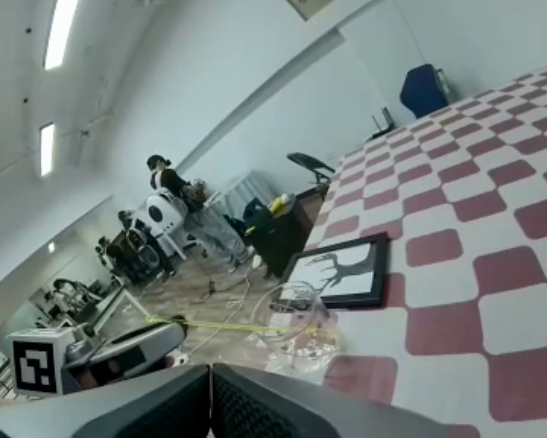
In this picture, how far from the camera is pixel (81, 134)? 3.02m
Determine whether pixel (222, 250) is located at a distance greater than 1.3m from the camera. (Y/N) Y
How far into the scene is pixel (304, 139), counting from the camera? 2.79m
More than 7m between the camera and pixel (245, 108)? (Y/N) N
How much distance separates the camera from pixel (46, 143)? 2.06m
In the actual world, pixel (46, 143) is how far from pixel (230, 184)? 2.57m
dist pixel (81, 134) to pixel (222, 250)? 3.28m
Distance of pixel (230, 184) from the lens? 2.94m
